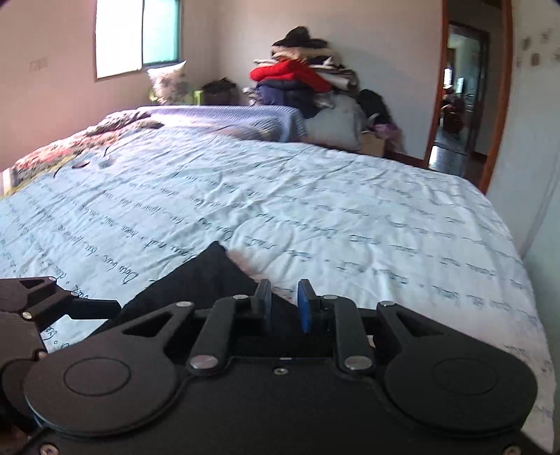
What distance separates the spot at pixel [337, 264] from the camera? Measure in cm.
30.8 cm
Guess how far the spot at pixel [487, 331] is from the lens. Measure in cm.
19.9 cm
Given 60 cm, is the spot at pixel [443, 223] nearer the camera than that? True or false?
true
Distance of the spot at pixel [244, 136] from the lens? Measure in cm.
98.9 cm
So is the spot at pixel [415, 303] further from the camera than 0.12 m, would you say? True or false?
true
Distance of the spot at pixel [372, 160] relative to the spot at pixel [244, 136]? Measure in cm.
55.7 cm
